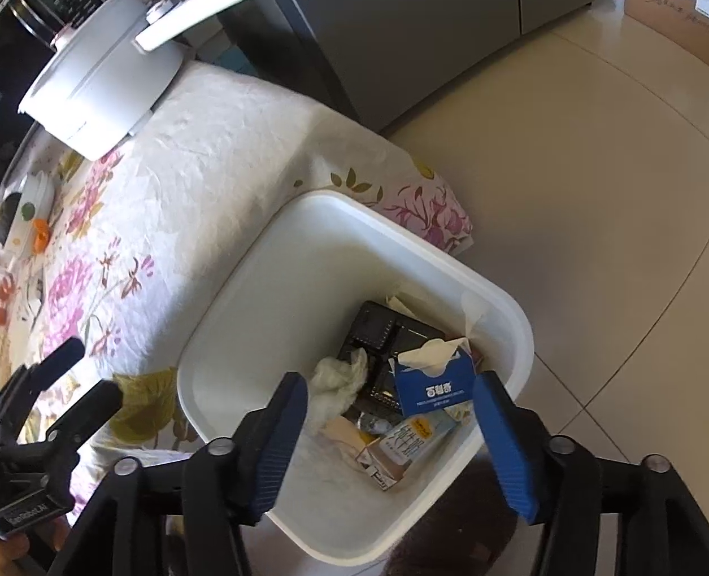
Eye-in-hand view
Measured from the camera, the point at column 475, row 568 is 283 mm away.
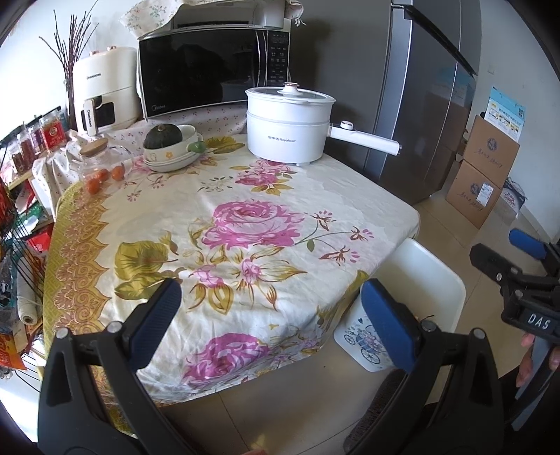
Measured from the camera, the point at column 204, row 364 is 211 mm away.
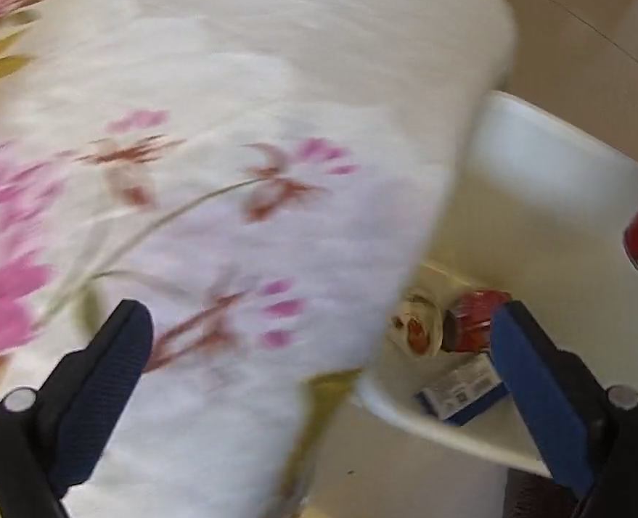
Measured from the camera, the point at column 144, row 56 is 206 mm away.
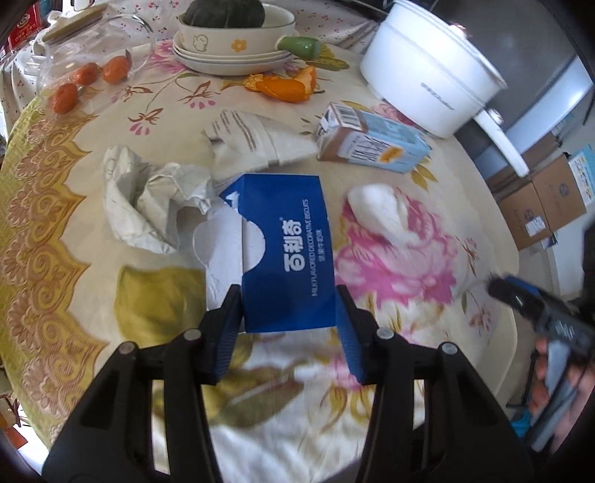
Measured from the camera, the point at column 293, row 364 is 140 mm away.
